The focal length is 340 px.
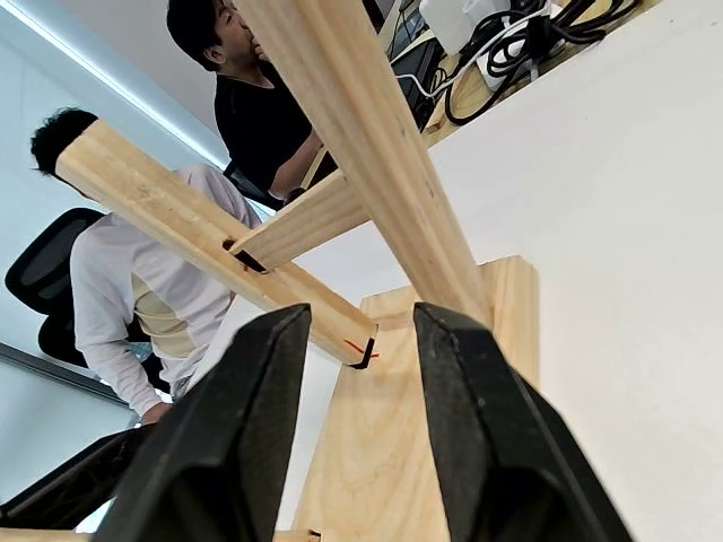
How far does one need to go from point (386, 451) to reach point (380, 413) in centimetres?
2.4

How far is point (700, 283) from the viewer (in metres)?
0.163

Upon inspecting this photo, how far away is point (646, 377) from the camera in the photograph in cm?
15.8

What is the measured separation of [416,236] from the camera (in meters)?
0.140

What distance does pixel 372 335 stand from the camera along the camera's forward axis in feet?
0.841

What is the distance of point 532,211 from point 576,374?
0.451ft

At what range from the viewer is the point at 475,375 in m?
0.063

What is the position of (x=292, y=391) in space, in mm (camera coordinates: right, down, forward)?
(-16, 23, 79)

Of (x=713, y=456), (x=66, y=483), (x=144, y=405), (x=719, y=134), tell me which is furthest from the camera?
(x=144, y=405)

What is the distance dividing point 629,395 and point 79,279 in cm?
112.2

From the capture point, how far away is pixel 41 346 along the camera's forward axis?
98.7cm

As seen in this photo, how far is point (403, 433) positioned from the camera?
19.9 cm

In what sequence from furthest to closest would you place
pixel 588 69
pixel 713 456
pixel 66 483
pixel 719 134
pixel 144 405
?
1. pixel 144 405
2. pixel 588 69
3. pixel 719 134
4. pixel 66 483
5. pixel 713 456

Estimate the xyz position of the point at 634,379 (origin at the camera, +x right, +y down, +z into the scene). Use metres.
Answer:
(0.128, 0.041, 0.161)

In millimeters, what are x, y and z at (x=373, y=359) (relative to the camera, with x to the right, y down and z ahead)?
(9, 49, 248)

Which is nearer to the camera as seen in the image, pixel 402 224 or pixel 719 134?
pixel 402 224

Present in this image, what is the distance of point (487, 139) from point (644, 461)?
330mm

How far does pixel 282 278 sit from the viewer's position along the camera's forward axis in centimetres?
21.0

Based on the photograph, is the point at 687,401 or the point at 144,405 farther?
the point at 144,405

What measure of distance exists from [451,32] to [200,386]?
21.61 inches

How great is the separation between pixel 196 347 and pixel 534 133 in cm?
95.1

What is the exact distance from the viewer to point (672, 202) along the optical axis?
0.639ft

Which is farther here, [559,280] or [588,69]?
[588,69]
